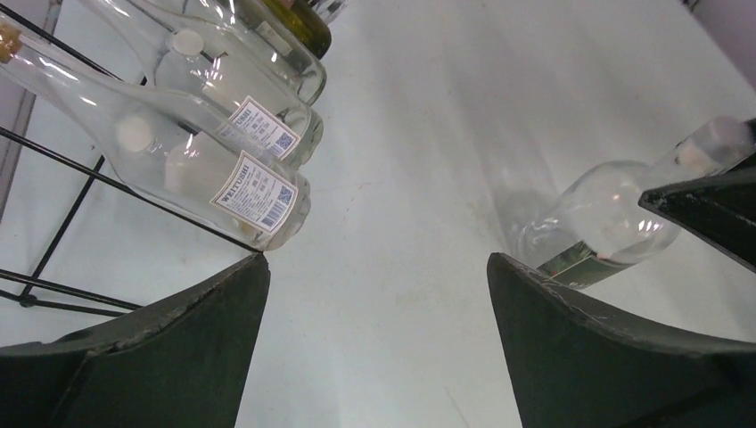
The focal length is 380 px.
**Question:** Is the dark label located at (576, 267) more than 380 millimetres from the gripper's fingertips in a straight line? Answer yes or no.
**Answer:** no

**Question:** Would a leftward move of the gripper carry it away from the bottle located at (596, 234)? Answer yes or no.
**Answer:** yes

